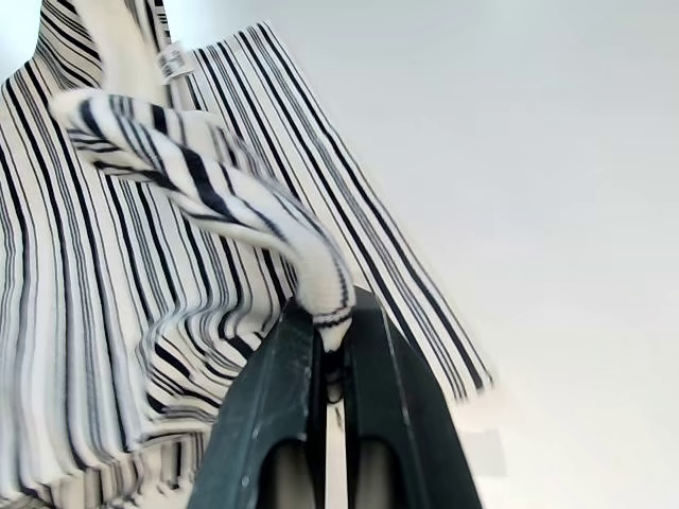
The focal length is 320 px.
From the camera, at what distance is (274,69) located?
10.13 inches

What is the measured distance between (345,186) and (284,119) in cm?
7.5

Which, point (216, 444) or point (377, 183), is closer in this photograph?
point (216, 444)

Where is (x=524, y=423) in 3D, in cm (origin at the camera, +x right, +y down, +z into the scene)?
(8.0, 6.4, 13.8)

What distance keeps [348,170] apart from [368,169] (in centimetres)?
1.3

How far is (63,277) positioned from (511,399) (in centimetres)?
22.6

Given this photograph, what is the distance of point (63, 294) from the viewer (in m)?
0.161

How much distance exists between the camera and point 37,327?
15.4 cm

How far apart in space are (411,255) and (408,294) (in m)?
0.024

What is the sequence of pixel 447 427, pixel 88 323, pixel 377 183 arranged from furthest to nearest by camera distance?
1. pixel 377 183
2. pixel 88 323
3. pixel 447 427

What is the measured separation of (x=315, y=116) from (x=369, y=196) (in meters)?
0.081

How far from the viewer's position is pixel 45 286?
0.165 m

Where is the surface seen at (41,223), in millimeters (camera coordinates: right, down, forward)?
(-169, -29, 182)

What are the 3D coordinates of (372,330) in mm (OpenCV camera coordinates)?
(7, 12, 67)

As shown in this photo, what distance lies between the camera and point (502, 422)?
0.139 metres

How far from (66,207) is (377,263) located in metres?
0.180

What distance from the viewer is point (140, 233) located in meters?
0.167

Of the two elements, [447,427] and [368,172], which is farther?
[368,172]

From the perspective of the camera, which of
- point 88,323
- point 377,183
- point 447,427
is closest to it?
point 447,427

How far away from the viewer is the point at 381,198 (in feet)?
0.644

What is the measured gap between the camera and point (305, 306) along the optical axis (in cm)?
7.2

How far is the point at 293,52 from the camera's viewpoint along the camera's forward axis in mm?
268

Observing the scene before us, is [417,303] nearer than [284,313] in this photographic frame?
No
